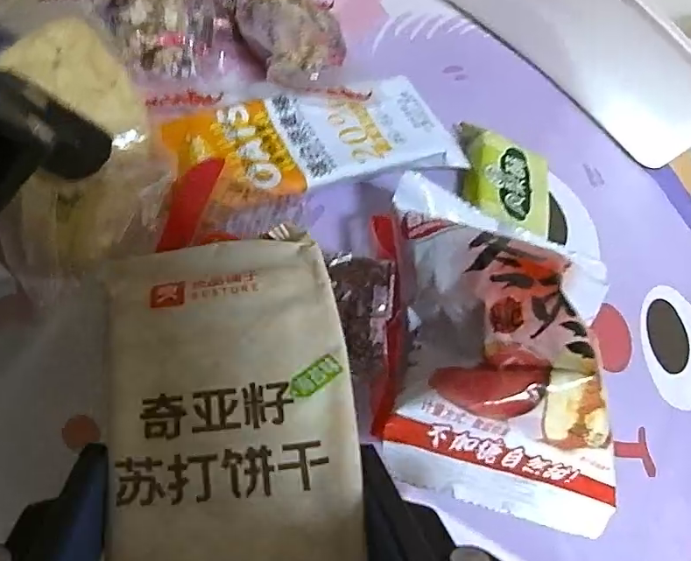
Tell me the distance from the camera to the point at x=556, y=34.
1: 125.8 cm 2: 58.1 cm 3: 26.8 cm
3

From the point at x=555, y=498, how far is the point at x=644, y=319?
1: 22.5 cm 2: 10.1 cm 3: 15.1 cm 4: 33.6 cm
3

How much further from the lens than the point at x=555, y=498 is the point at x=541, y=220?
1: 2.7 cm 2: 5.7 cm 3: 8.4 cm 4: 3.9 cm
3

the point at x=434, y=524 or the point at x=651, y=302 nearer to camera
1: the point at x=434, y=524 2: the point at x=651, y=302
1

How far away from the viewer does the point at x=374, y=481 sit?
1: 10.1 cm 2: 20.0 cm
1

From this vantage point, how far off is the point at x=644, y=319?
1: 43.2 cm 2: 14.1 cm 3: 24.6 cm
3

